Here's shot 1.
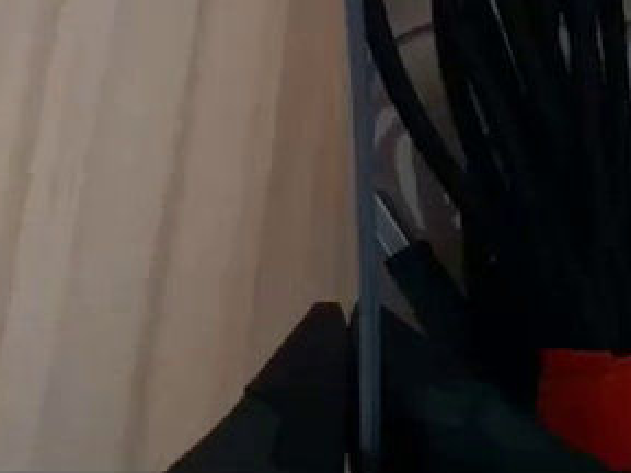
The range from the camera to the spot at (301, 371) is 81 millimetres.
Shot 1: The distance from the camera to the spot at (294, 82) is 167 millimetres.
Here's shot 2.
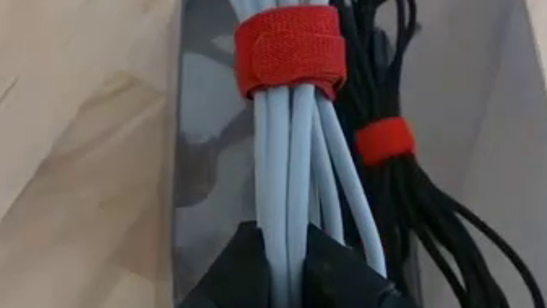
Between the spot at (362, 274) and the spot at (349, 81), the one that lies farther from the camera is the spot at (349, 81).
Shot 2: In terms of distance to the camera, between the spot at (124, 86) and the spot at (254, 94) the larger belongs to the spot at (124, 86).
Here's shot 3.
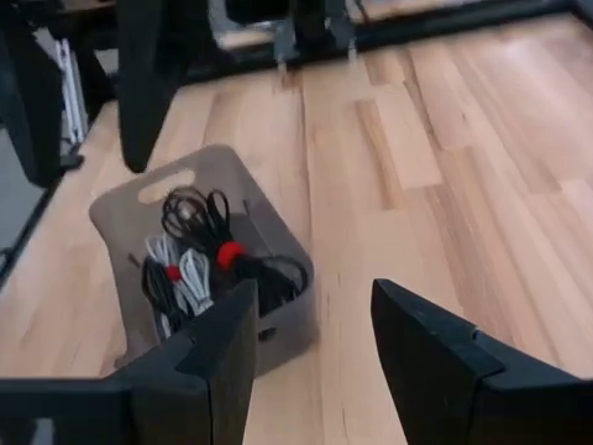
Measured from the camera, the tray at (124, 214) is 364 millimetres away.
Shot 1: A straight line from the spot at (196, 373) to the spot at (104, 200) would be 46 millimetres long.
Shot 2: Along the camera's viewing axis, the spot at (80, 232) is 206 millimetres out.
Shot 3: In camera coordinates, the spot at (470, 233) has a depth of 354 millimetres.
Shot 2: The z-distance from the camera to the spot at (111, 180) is 218 millimetres.
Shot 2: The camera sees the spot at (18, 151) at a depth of 208 millimetres.
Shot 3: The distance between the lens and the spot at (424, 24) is 608 millimetres.
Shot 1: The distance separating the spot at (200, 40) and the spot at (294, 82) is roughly 26 millimetres.
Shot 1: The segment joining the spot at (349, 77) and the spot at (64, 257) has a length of 77 millimetres.
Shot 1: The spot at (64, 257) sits 161 millimetres from the camera.
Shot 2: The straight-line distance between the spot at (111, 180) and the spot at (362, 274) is 159 millimetres.
